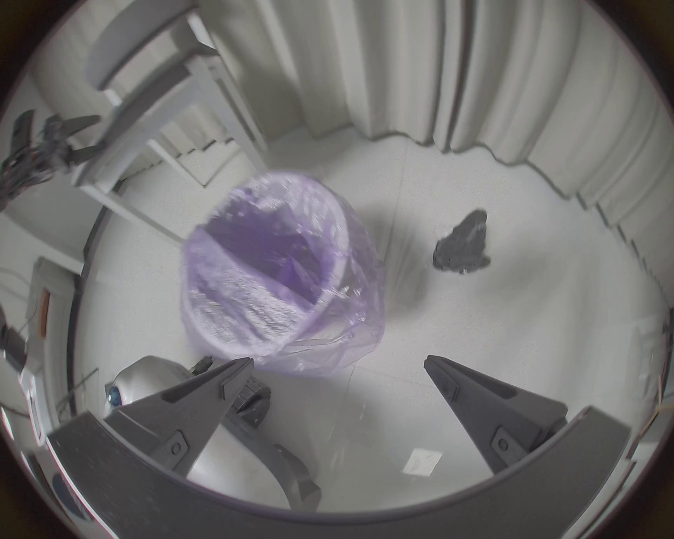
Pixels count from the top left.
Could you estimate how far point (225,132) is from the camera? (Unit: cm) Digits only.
69.2
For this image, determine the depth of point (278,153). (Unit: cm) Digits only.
61.4
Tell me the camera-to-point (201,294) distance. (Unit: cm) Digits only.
18.0
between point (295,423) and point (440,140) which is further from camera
point (440,140)
